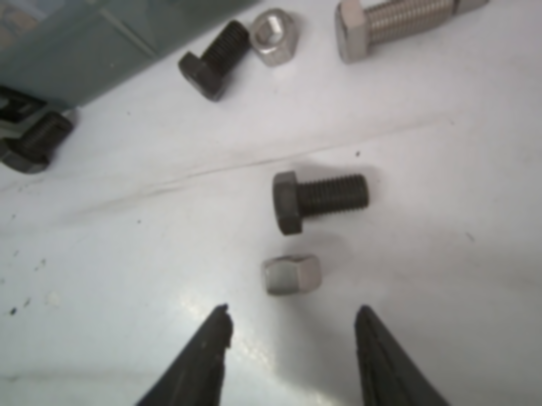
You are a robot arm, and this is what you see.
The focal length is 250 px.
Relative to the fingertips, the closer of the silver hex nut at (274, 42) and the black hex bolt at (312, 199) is the black hex bolt.
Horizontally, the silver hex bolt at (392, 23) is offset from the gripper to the right.
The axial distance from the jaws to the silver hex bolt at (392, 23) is 66 millimetres.
